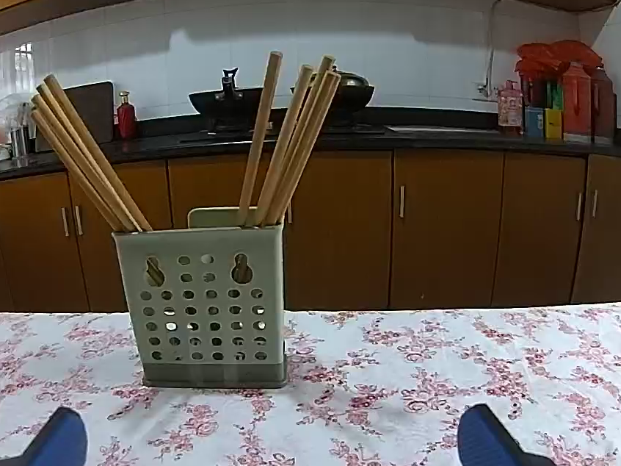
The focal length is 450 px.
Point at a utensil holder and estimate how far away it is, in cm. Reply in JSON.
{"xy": [203, 289], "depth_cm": 35.2}
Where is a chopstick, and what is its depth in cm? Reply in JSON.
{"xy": [73, 120], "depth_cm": 28.4}
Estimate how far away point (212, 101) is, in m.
1.546
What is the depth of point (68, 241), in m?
1.567
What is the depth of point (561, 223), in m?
1.463
